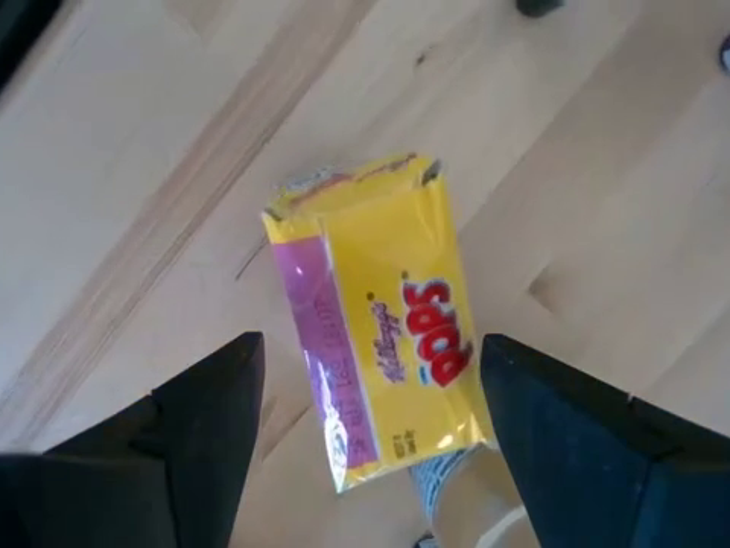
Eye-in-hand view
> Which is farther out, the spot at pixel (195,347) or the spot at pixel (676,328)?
That would be the spot at pixel (676,328).
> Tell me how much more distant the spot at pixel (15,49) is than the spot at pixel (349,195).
by 81 millimeters
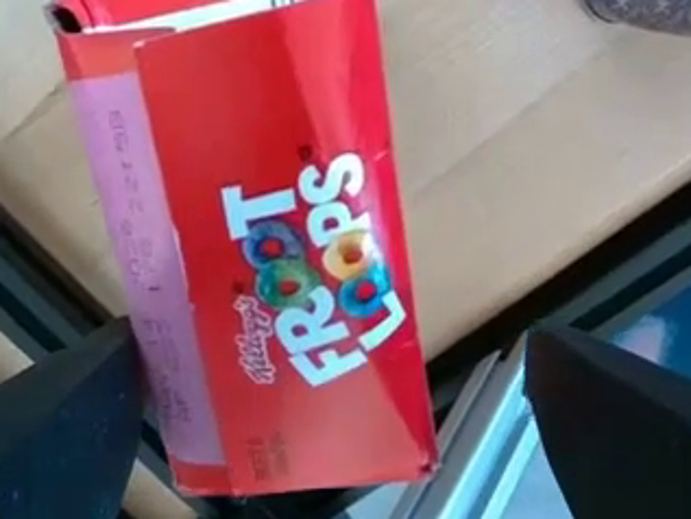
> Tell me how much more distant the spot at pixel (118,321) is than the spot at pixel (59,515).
by 26 millimeters
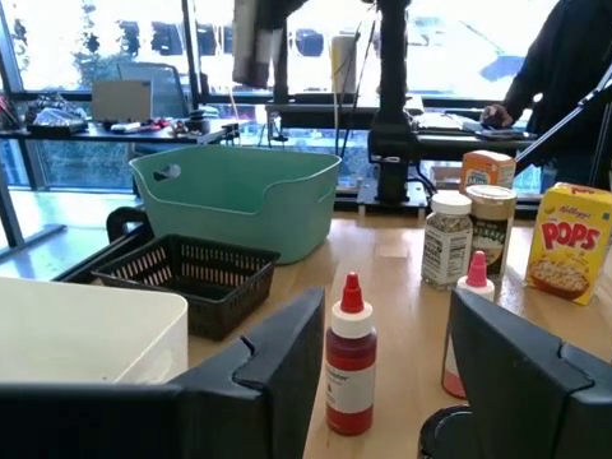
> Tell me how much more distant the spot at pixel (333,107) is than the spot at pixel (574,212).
by 753 millimeters
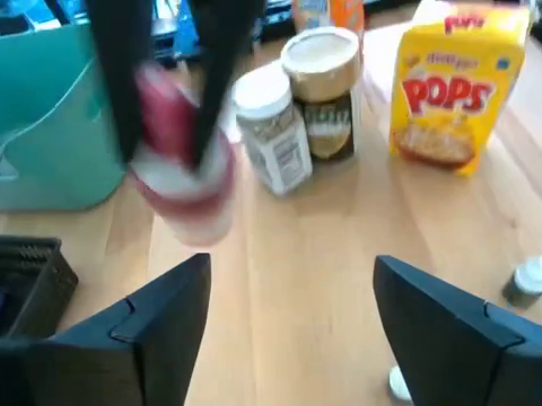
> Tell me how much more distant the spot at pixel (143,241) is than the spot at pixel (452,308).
by 273 millimeters
